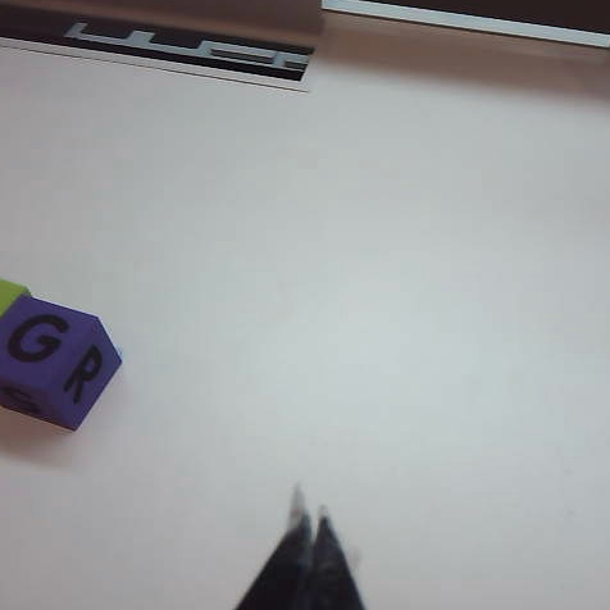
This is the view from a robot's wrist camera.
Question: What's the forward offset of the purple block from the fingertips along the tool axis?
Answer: 18.5 centimeters

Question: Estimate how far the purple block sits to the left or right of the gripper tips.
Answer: 16.6 centimeters to the left

